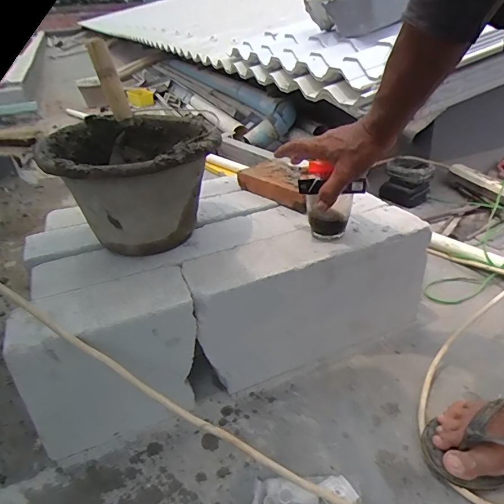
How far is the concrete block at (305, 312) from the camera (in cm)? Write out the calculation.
Opposite edges: (197, 320), (431, 233)
Real size ≈ 40.9 cm
Size in the image = sqrt((431 - 197)^2 + (320 - 233)^2) = 250 px
Focal length ≈ 410 px
Depth = focal length * real size / size in the image = 410 * 40.9 / 250 = 67.1 cm
